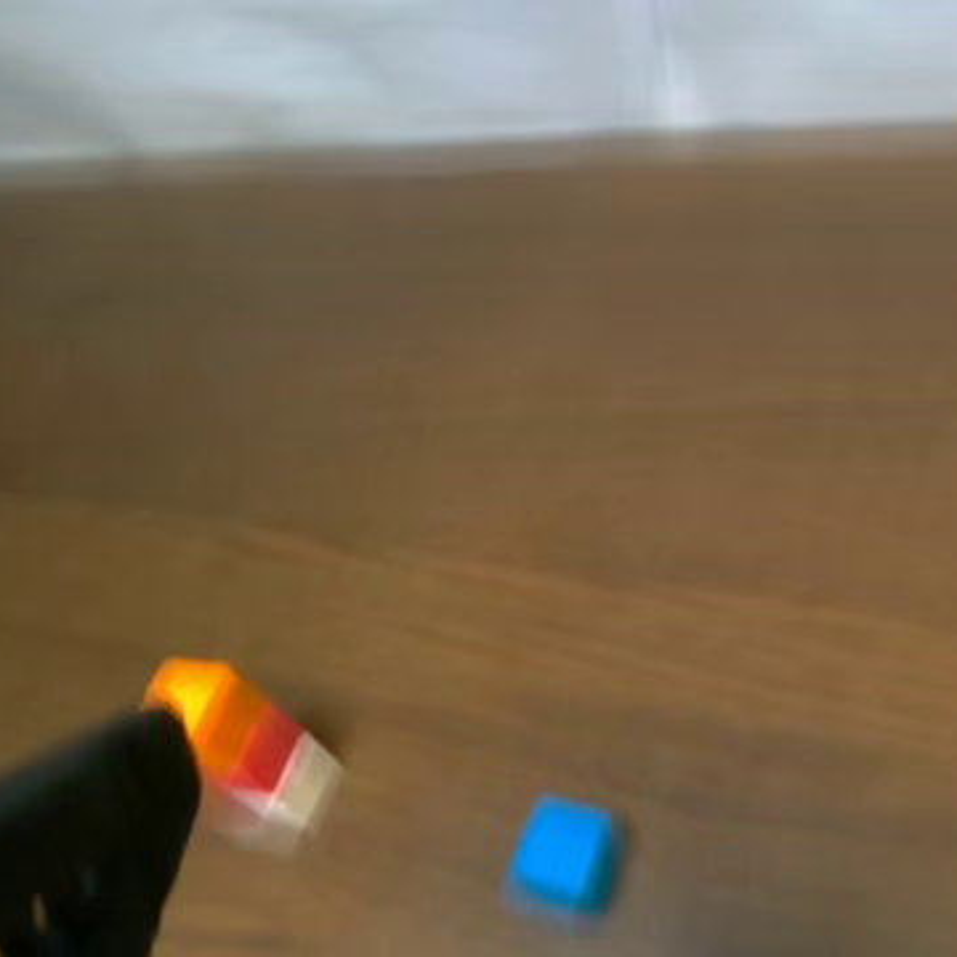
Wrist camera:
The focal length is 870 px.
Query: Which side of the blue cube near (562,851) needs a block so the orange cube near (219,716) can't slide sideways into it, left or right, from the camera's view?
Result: Left
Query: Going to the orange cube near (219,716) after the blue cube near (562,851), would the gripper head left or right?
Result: Left
